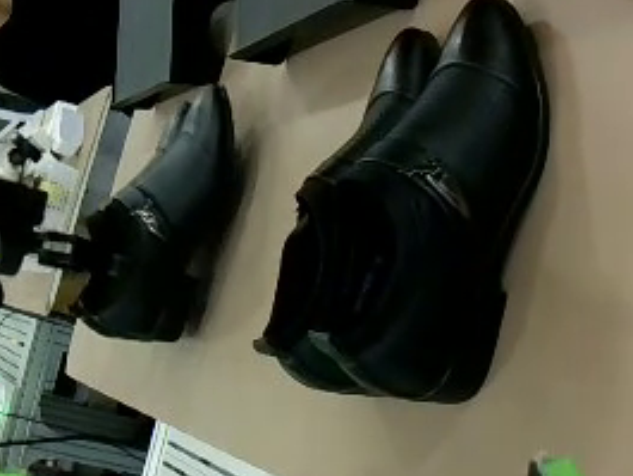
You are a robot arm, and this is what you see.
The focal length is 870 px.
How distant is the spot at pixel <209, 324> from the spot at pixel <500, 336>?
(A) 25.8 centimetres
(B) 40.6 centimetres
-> (B) 40.6 centimetres
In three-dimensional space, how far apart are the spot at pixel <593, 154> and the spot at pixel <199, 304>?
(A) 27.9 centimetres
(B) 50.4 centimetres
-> (B) 50.4 centimetres
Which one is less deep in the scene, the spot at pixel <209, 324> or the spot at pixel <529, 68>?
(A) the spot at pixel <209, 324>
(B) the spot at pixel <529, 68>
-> (B) the spot at pixel <529, 68>
